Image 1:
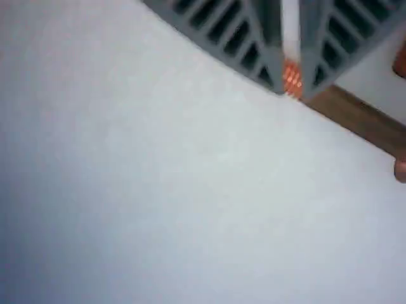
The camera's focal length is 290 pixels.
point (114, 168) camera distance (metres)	0.194
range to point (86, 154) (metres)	0.197
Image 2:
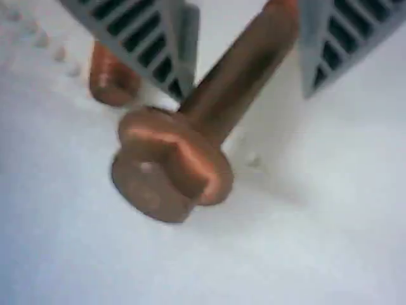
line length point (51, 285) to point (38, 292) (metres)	0.008
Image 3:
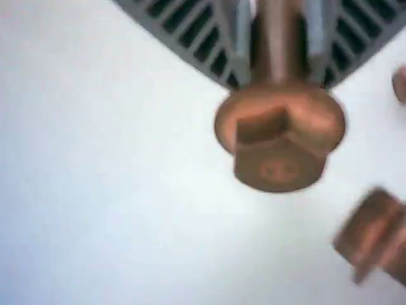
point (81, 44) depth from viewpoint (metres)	0.140
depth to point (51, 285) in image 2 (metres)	0.150
